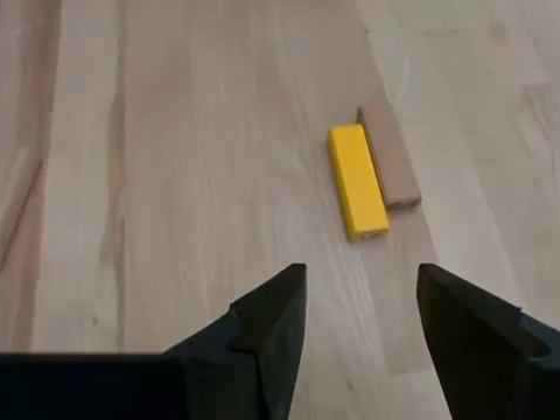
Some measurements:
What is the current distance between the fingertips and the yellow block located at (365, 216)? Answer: Around 0.120 m
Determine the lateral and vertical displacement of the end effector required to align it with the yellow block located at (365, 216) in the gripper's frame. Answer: 0.011 m right / 0.027 m down
